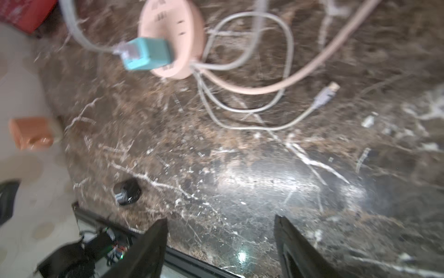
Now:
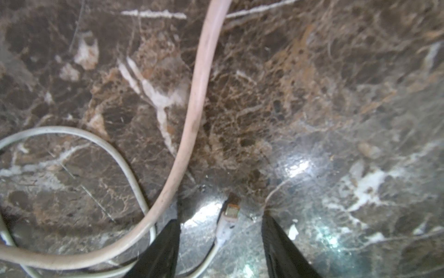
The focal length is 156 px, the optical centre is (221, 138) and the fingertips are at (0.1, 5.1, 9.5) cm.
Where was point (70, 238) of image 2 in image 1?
[230, 81]
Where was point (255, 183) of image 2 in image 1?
[361, 78]
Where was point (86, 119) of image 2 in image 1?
[282, 12]
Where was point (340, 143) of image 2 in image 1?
[437, 66]
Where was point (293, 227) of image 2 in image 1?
[369, 117]
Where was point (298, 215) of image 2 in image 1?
[379, 110]
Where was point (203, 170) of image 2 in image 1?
[332, 60]
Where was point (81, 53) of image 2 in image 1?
out of view
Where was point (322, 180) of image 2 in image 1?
[409, 89]
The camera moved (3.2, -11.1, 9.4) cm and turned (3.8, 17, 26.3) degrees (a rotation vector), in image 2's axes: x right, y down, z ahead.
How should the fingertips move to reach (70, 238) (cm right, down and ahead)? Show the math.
Match in image 1: (230, 81)
Lens distortion: small, but non-square pixels can throw off triangulation
Depth by eye ≈ 11.3 cm
Right of the camera ≈ -11.0 cm
Down from the camera ≈ 6.8 cm
From the fingertips = (right, down, depth) − fingertips = (-11.0, 6.8, 11.3) − (0.1, 5.1, 9.5) = (-11.1, 1.7, 1.8) cm
Would closing now pinch that exact spot? no
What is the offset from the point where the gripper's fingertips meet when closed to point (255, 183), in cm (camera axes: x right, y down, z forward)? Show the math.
Match in image 1: (361, 78)
Lens distortion: small
With the camera's turn undone = (361, 78) rotated by (-3.8, -17, -26.3) degrees = (263, 62)
Shift in y = 62 − 183 = -121 px
Pixels from centre = 62 − 138 = -76 px
Depth = (focal length × move down − pixels from centre × move ahead) ÷ shift = (156 × (-11.1) − (-76) × 9.4) ÷ (-121) = (-1731.6 − (-714.4)) ÷ (-121) = -1017.2 ÷ (-121) = 8.4 cm
Right of the camera = (x − centre x) × depth ÷ focal length = (255 − 221) × 8.4 ÷ 156 = 1.8 cm
Down from the camera = (y − centre y) × depth ÷ focal length = (183 − 138) × 8.4 ÷ 156 = 2.4 cm
From the fingertips = (right, down, depth) − fingertips = (1.8, 2.4, 8.4) − (0.1, 5.1, 9.5) = (1.7, -2.7, -1.1) cm
Would closing now pinch that exact spot? no
